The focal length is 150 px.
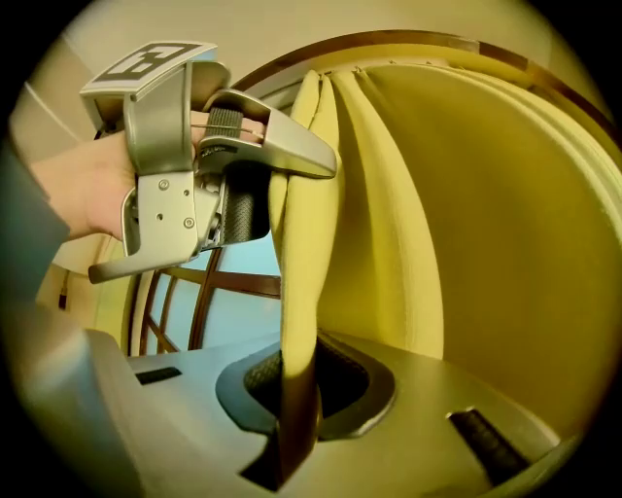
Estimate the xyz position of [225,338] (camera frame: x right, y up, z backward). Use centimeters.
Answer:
(-18.7, -18.9, -25.8)

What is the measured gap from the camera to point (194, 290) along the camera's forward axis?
14.14 inches

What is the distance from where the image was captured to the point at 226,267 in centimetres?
33.8

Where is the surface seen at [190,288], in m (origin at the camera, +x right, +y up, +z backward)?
(-0.388, -0.119, -0.373)

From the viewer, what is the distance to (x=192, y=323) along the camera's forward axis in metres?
0.304

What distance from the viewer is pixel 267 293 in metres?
0.268

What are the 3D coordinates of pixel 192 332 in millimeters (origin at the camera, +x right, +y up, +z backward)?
(-320, -217, -293)

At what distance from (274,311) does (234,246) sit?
0.699 feet

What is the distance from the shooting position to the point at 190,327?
0.311 meters

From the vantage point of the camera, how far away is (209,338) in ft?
0.896

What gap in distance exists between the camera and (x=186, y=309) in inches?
13.55

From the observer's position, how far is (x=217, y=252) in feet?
1.236

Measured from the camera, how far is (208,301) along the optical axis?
31.9 cm
